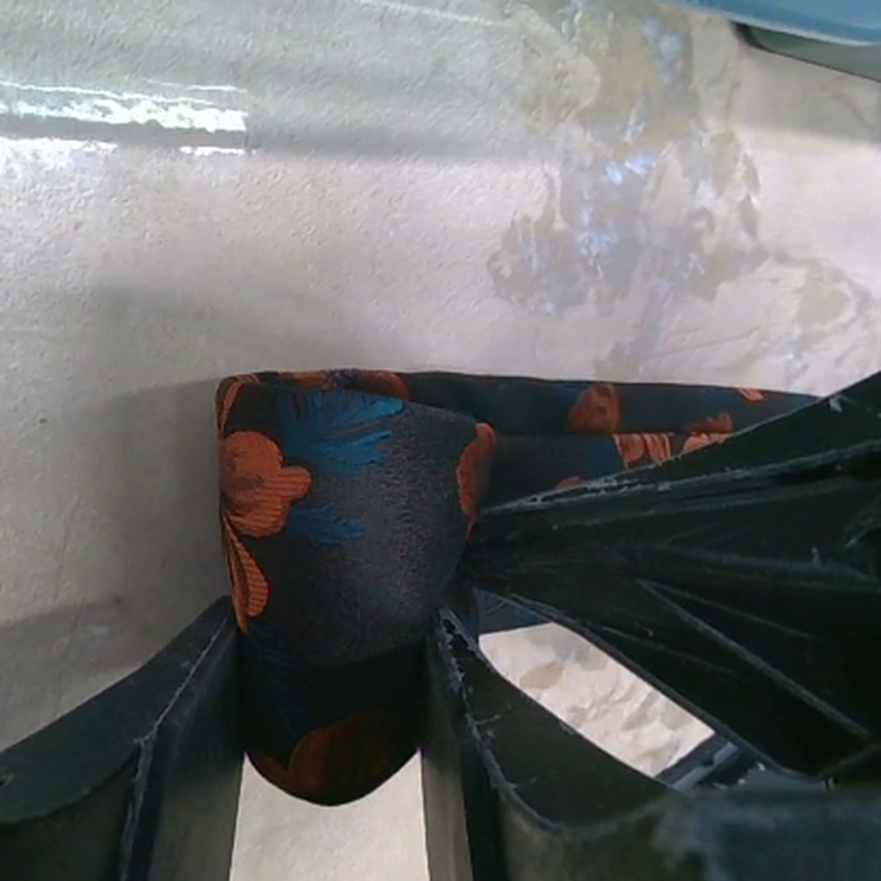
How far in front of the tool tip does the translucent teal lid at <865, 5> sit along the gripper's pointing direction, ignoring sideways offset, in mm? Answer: 68 mm
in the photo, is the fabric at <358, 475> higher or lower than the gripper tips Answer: higher
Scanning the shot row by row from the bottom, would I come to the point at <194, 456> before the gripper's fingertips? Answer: no
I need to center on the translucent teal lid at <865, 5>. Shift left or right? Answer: right
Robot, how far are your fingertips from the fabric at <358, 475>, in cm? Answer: 4.0 cm
